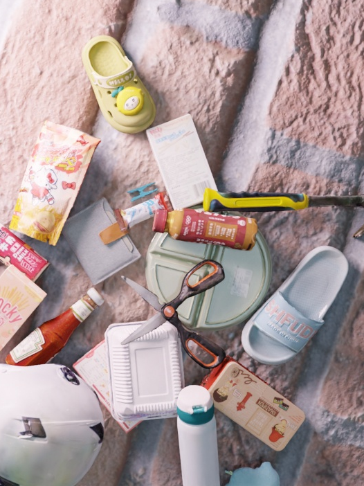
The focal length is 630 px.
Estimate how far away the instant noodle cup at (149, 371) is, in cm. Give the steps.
Opposite edges: (144, 321), (144, 420)
Physical span across the view ≈ 17.4 cm
Span in the image = 420 - 321 = 99 px
Depth = focal length × physical span / span in the image = 630 × 17.4 / 99 = 110.7 cm
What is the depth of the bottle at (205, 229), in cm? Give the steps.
Opposite edges: (153, 219), (255, 234)
Physical span across the view ≈ 18.0 cm
Span in the image = √((255 - 153)² + (234 - 219)²) = 103 px
Depth = focal length × physical span / span in the image = 630 × 18.0 / 103 = 110.1 cm
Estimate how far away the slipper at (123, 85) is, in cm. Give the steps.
Opposite edges: (90, 39), (142, 131)
Physical span across the view ≈ 18.6 cm
Span in the image = √((142 - 90)² + (131 - 39)²) = 106 px
Depth = focal length × physical span / span in the image = 630 × 18.6 / 106 = 110.5 cm
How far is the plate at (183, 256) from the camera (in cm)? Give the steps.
Opposite edges: (146, 280), (271, 280)
Physical span across the view ≈ 22.5 cm
Span in the image = 271 - 146 = 125 px
Depth = focal length × physical span / span in the image = 630 × 22.5 / 125 = 113.4 cm
